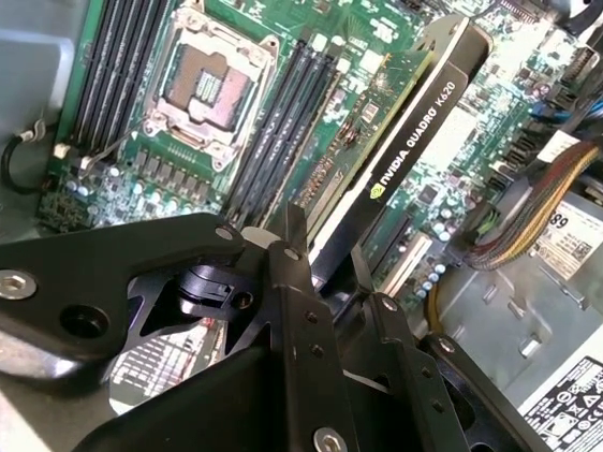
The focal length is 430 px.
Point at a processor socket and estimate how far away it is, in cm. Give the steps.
Pixel: (216, 74)
Endpoints: (184, 142), (230, 29)
Size in the image = √((230 - 184)² + (142 - 29)²) = 122 px
Real size ≈ 8.4 cm
Distance from the camera = focal length × real size / size in the image = 430 × 8.4 / 122 = 29.6 cm
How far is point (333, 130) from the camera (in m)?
0.310
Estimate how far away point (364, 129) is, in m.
0.135
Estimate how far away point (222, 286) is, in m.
0.108
